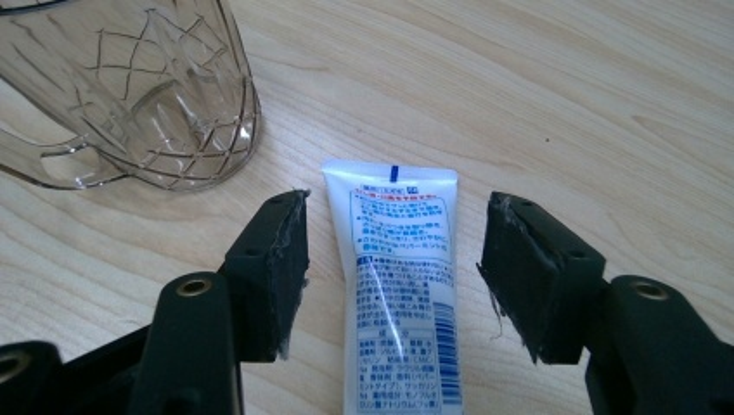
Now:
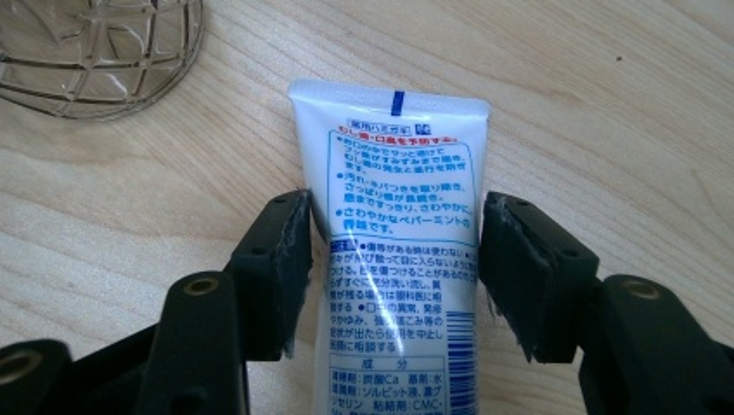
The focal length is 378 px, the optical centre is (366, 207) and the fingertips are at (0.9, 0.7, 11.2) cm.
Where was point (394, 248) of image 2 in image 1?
[396, 262]
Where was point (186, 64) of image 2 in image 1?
[249, 153]
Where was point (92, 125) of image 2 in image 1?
[184, 195]
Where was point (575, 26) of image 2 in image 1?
[514, 120]
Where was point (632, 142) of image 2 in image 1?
[563, 196]
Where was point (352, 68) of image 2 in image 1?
[362, 153]
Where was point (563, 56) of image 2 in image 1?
[508, 139]
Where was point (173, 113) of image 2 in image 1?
[240, 185]
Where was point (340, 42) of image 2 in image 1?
[353, 136]
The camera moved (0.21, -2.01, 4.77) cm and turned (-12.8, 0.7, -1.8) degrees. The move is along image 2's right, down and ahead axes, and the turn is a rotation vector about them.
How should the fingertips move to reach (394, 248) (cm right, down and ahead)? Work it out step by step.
In image 1: (396, 262)
Lens distortion: small
Corrected for the turn = (396, 262) rotated by (12.8, -0.7, 1.8) degrees = (391, 178)
Disparity in y = 178 - 248 = -70 px
Pixels from centre = 178 - 207 = -29 px
Depth = (focal length * move down - pixels from centre * move ahead) / disparity = (378 * (-2.01) - (-29) * 4.77) / (-70) = (-759.78 - (-138.33)) / (-70) = -621.45 / (-70) = 8.9 cm
Right of the camera = (x - centre x) * depth / focal length = (394 - 366) * 8.9 / 378 = 0.7 cm
Down from the camera = (y - centre y) * depth / focal length = (248 - 207) * 8.9 / 378 = 1.0 cm
From the fingertips = (right, down, depth) - fingertips = (0.7, 1.0, 8.9) - (0.9, 0.7, 11.2) = (-0.2, 0.3, -2.3) cm
Would closing now pinch that exact spot? yes
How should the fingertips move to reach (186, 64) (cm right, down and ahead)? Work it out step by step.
In image 1: (249, 153)
Lens distortion: small
Corrected for the turn = (249, 153) rotated by (12.8, -0.7, 1.8) degrees = (240, 58)
Disparity in x = 240 - 186 = 54 px
Pixels from centre = 240 - 366 = -126 px
Depth = (focal length * move right - pixels from centre * move ahead) / disparity = (378 * 0.21 - (-126) * 4.77) / 54 = (79.38 - (-601.02)) / 54 = 680.4 / 54 = 12.6 cm
Right of the camera = (x - centre x) * depth / focal length = (186 - 366) * 12.6 / 378 = -6.0 cm
Down from the camera = (y - centre y) * depth / focal length = (64 - 207) * 12.6 / 378 = -4.8 cm
From the fingertips = (right, down, depth) - fingertips = (-6.0, -4.8, 12.6) - (0.9, 0.7, 11.2) = (-6.9, -5.5, 1.4) cm
Would closing now pinch that exact spot? no
